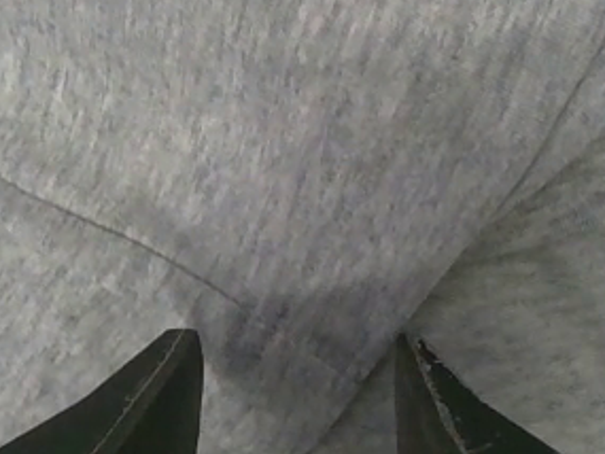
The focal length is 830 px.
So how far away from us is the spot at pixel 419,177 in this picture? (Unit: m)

0.139

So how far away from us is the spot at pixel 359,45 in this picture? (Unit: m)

0.130

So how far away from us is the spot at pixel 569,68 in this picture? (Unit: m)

0.122

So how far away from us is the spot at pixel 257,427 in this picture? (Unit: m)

0.166

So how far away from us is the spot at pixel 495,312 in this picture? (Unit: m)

0.147

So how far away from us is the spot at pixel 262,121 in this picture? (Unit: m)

0.144

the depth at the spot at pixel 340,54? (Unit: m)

0.131

